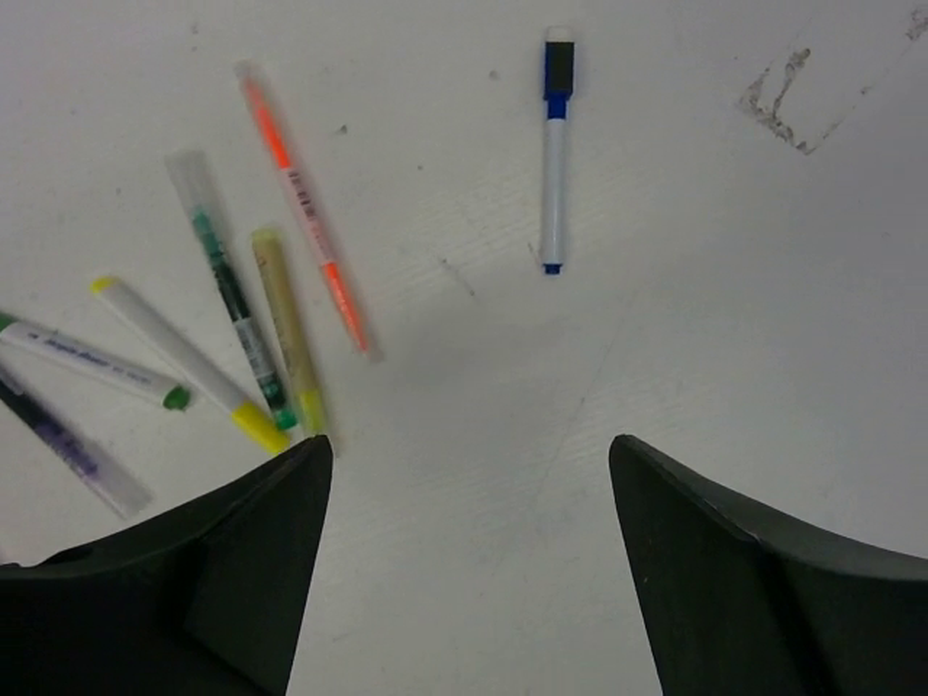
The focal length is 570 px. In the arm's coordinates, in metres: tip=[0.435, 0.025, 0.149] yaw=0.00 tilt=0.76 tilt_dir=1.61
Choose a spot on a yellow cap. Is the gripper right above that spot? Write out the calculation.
Yellow cap: at (250, 416)
Going straight down, the gripper lands at: (481, 360)
Error right in the image ≈ -0.115 m
Error up in the image ≈ -0.029 m
Image right, in the arm's axes = (cos(yaw), sin(yaw)) = (cos(0.00), sin(0.00)) = (1.000, 0.000)
Image up, in the arm's axes = (-sin(yaw), cos(yaw)) = (0.000, 1.000)
Move = error right * image right + error up * image up = -0.115 * (1.000, 0.000) + (-0.029) * (0.000, 1.000) = (-0.115, -0.029) m
New position = tip + move = (0.435, 0.025) + (-0.115, -0.029) = (0.320, -0.004) m
Distance to move = sqrt((-0.115)^2 + (-0.029)^2) = 0.119 m
Lined up (within 0.02 m)? 0.119 >= 0.02, so no
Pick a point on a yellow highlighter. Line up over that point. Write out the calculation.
Yellow highlighter: at (266, 239)
Going straight down, the gripper lands at: (481, 360)
Error right in the image ≈ -0.103 m
Error up in the image ≈ 0.058 m
Image right, in the arm's axes = (cos(yaw), sin(yaw)) = (cos(0.00), sin(0.00)) = (1.000, 0.000)
Image up, in the arm's axes = (-sin(yaw), cos(yaw)) = (0.000, 1.000)
Move = error right * image right + error up * image up = -0.103 * (1.000, 0.000) + 0.058 * (0.000, 1.000) = (-0.103, 0.058) m
New position = tip + move = (0.435, 0.025) + (-0.103, 0.058) = (0.332, 0.083) m
Distance to move = sqrt((-0.103)^2 + 0.058^2) = 0.118 m
Lined up already (within 0.02 m)? 0.118 >= 0.02, so no
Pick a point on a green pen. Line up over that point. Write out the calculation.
Green pen: at (189, 173)
Going straight down, the gripper lands at: (481, 360)
Error right in the image ≈ -0.141 m
Error up in the image ≈ 0.090 m
Image right, in the arm's axes = (cos(yaw), sin(yaw)) = (cos(0.00), sin(0.00)) = (1.000, 0.000)
Image up, in the arm's axes = (-sin(yaw), cos(yaw)) = (0.000, 1.000)
Move = error right * image right + error up * image up = -0.141 * (1.000, 0.000) + 0.090 * (0.000, 1.000) = (-0.141, 0.090) m
New position = tip + move = (0.435, 0.025) + (-0.141, 0.090) = (0.294, 0.115) m
Distance to move = sqrt((-0.141)^2 + 0.090^2) = 0.167 m
Lined up already (within 0.02 m)? 0.167 >= 0.02, so no
